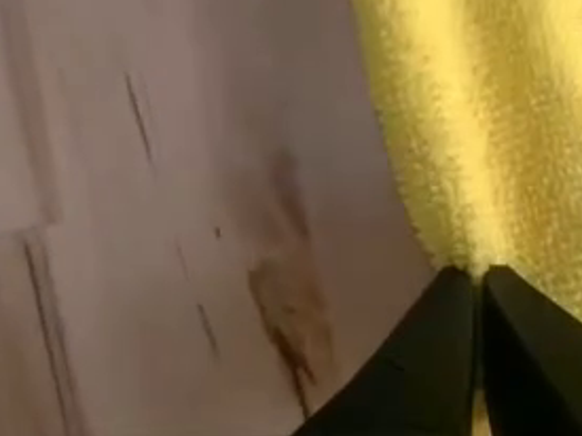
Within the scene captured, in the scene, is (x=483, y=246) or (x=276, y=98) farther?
(x=276, y=98)

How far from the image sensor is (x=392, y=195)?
13.0 cm

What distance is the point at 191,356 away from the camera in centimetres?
13.5

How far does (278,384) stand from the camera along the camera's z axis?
132 millimetres

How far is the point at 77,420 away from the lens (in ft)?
0.451

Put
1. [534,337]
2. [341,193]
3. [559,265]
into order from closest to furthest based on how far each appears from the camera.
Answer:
[534,337] → [559,265] → [341,193]

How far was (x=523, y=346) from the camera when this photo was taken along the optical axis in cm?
7.4

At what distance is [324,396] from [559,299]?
0.047m

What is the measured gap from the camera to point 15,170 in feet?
0.466

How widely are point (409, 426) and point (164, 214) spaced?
0.087 metres

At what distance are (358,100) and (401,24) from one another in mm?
19

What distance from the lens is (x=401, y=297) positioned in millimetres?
129

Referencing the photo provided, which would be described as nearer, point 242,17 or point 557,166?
point 557,166

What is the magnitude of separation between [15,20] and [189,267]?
6.0cm

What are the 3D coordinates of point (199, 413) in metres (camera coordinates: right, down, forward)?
(-0.016, 0.036, 0.134)

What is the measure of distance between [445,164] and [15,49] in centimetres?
8.8

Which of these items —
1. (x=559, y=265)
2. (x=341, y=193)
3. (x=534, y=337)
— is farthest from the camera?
(x=341, y=193)

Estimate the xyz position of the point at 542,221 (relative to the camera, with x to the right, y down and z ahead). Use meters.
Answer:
(0.044, 0.001, 0.114)

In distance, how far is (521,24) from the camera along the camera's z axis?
0.387 ft

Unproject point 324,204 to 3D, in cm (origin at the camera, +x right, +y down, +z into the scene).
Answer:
(0.7, -0.3, 13.2)

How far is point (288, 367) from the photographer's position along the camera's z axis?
13.2 cm

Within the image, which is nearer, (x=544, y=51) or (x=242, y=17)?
(x=544, y=51)

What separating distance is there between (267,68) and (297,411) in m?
0.065
